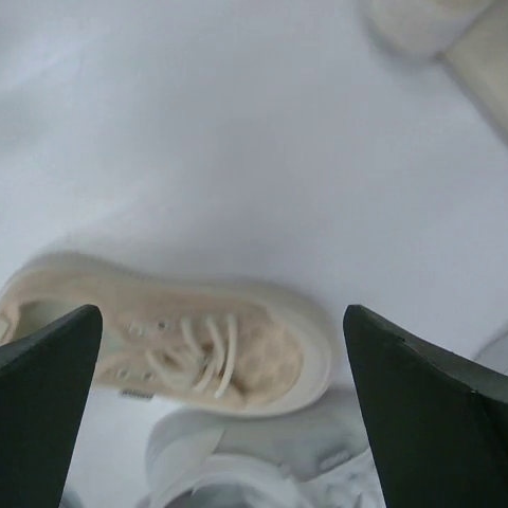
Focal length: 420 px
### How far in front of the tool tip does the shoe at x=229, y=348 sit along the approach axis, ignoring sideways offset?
4.6 centimeters

